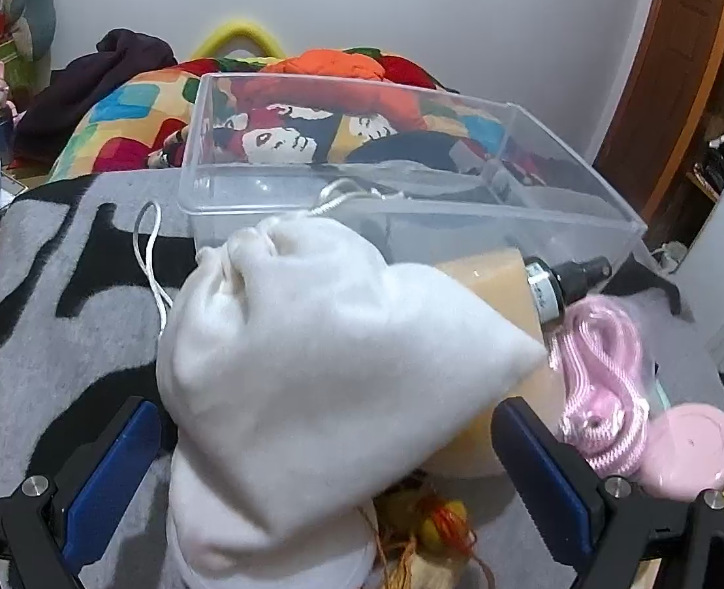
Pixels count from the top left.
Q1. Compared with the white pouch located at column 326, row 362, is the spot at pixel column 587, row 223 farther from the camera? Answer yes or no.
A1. yes

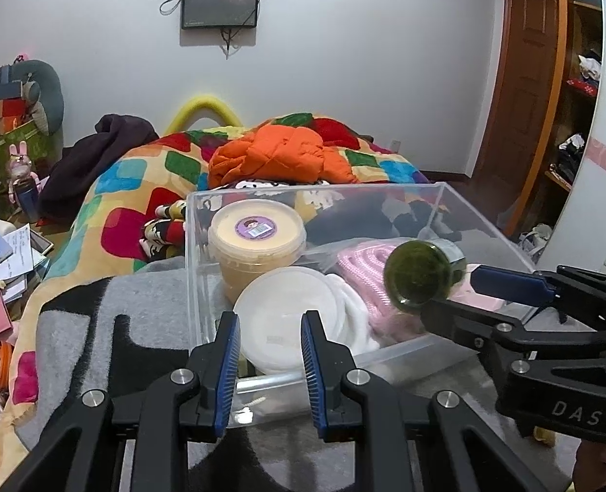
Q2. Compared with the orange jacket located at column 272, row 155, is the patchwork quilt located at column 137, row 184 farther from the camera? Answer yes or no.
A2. yes

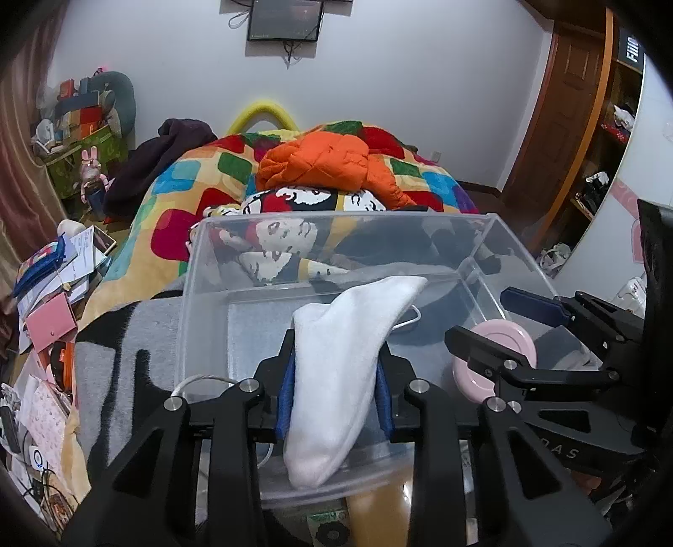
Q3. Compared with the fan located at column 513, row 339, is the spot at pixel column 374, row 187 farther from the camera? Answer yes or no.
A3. yes

